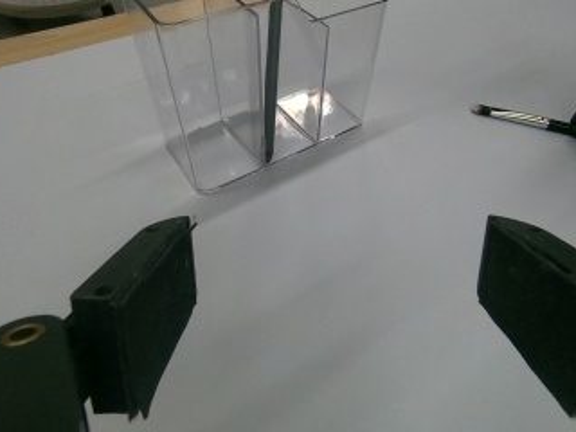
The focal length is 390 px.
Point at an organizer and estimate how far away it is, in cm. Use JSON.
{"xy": [258, 67], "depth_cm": 19.2}
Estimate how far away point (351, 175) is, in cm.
24.7
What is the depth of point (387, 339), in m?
0.180
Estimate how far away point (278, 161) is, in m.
0.249
